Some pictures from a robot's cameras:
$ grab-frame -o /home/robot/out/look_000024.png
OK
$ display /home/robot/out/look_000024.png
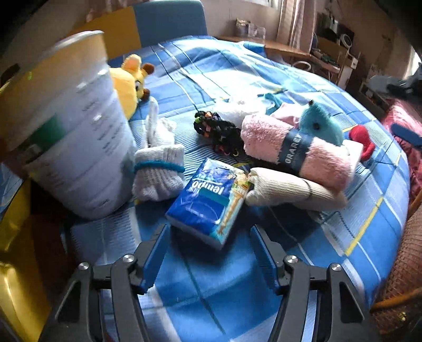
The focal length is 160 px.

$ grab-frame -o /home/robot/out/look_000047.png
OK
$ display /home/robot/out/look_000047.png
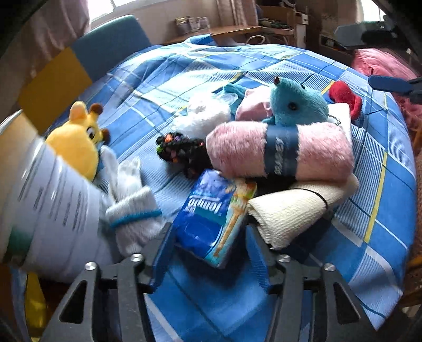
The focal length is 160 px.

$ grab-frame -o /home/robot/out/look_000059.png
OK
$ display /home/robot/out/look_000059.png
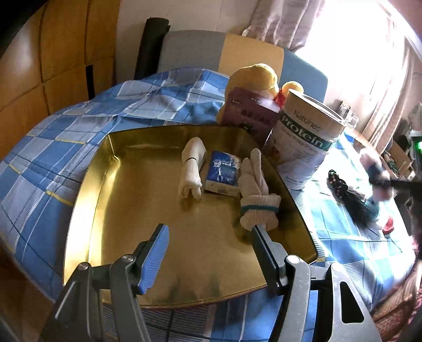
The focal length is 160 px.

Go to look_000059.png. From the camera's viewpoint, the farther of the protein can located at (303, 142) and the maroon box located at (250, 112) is the maroon box.
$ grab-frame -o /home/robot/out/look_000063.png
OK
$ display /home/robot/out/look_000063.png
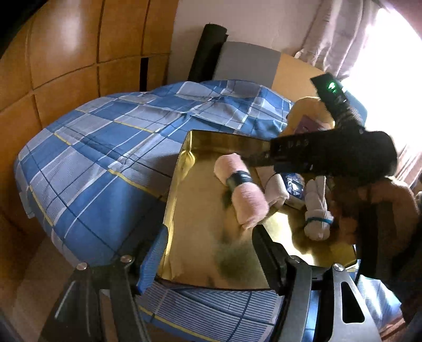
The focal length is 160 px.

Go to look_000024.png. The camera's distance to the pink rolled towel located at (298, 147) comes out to 13.3 cm.
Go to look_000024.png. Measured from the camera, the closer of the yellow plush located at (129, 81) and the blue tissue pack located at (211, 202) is the blue tissue pack.
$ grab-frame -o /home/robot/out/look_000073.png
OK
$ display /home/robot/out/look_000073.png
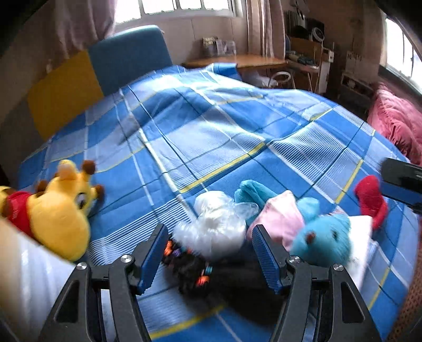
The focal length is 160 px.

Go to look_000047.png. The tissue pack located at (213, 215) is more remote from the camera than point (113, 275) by 5.5 cm.
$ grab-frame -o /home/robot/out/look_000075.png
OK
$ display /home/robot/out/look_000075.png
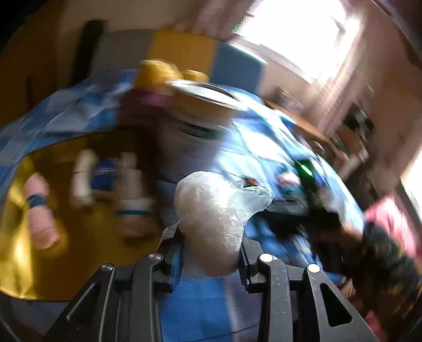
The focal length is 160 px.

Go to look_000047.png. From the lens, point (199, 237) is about 11.2 cm away.
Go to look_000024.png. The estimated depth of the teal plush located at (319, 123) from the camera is 14.8 cm.
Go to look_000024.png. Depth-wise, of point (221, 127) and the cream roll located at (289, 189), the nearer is the cream roll located at (289, 189).
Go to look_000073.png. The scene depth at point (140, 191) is 24.0 cm.
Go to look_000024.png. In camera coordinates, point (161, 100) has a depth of 27.4 cm.
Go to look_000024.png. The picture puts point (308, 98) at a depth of 29.4 cm.
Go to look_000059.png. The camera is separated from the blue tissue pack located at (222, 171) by 24.4 cm.
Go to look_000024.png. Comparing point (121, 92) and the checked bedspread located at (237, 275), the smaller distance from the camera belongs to the checked bedspread located at (237, 275).
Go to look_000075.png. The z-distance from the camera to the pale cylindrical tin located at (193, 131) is 23.0 cm.
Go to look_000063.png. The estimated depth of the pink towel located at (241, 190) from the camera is 21.3 cm.
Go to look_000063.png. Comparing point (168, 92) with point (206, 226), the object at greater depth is point (168, 92).
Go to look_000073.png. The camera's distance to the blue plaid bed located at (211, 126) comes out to 31.8 cm.
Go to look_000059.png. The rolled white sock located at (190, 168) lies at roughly 22.5 cm from the camera.
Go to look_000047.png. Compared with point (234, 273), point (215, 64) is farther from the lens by 20.2 cm.
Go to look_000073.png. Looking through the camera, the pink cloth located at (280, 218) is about 15.0 cm away.
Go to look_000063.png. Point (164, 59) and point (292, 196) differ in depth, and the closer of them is point (292, 196).
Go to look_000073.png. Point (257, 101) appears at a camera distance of 37.5 cm.
